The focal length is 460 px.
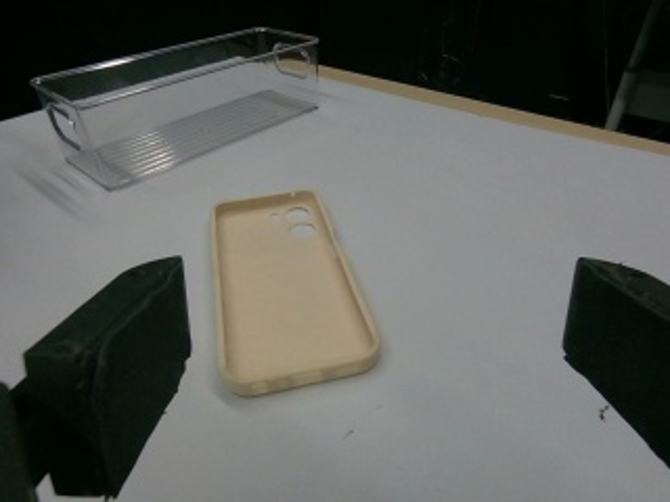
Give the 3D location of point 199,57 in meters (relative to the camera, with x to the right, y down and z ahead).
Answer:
(-0.138, -0.198, 0.464)

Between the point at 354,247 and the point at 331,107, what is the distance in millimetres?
264

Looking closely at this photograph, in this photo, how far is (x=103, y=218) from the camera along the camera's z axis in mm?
340

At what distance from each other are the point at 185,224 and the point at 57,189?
0.137 metres

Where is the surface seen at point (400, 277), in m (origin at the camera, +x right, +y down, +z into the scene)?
(0.040, 0.016, 0.279)

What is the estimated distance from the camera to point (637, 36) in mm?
1526

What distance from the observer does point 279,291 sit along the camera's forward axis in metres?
0.270

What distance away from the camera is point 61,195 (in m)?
0.370

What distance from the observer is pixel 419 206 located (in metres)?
0.342

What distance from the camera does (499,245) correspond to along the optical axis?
11.81 inches

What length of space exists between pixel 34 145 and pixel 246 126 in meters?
0.212

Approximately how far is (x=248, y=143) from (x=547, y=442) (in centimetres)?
35.9

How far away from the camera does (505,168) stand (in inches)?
15.24

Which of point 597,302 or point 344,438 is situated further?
point 344,438

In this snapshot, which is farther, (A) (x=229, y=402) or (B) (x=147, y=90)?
(B) (x=147, y=90)

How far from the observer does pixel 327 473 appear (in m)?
0.183

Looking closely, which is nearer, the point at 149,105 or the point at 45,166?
the point at 149,105

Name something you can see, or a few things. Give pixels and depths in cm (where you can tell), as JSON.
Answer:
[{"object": "long clear plastic bin", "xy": [176, 101]}, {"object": "beige phone case", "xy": [287, 289], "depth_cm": 27.2}]
